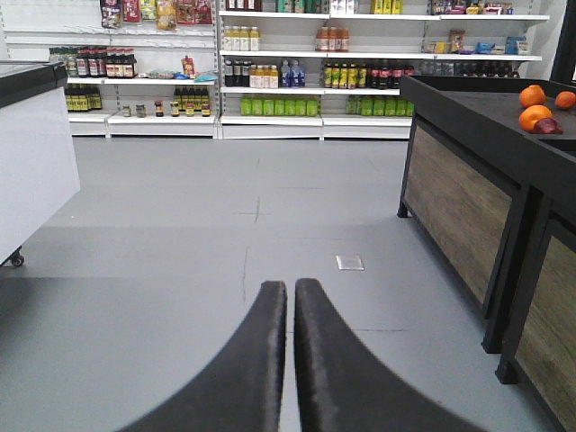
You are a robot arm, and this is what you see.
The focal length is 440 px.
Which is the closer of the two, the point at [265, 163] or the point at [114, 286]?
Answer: the point at [114, 286]
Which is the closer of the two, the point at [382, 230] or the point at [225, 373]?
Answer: the point at [225, 373]
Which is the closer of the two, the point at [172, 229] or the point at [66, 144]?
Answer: the point at [66, 144]
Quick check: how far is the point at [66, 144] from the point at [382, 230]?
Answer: about 5.0 feet
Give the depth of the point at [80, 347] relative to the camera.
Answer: about 4.9 feet
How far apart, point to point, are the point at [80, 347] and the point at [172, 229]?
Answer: about 2.9 feet
